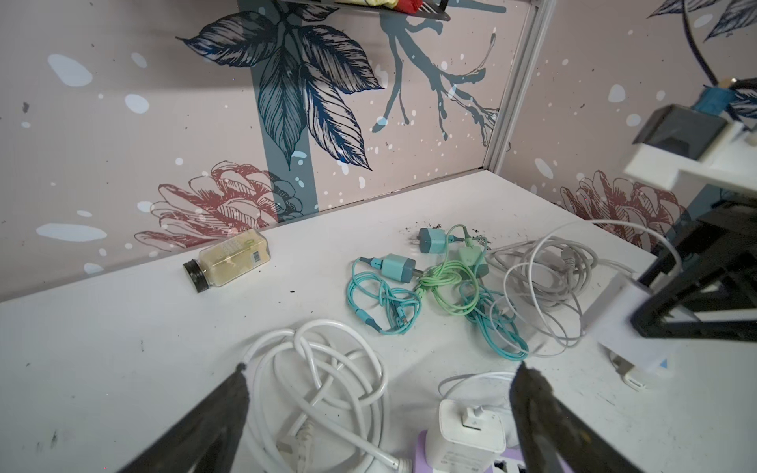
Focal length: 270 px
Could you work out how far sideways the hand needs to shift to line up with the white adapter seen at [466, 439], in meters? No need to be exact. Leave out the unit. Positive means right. 0.06
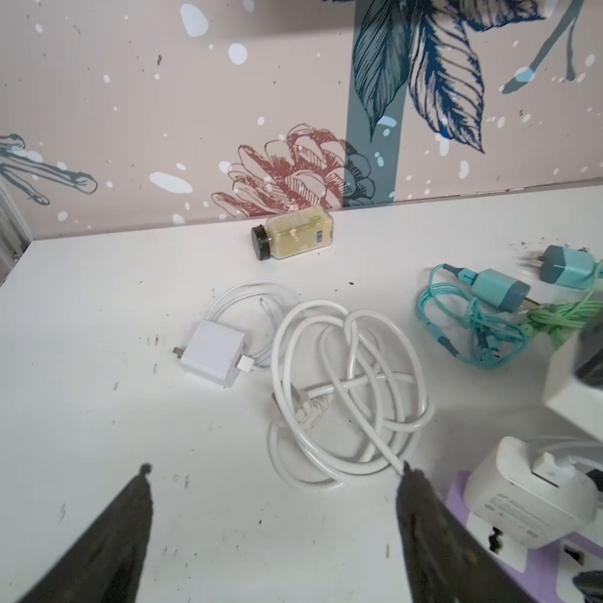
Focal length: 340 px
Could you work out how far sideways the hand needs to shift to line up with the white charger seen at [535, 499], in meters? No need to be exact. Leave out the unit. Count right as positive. 0.15
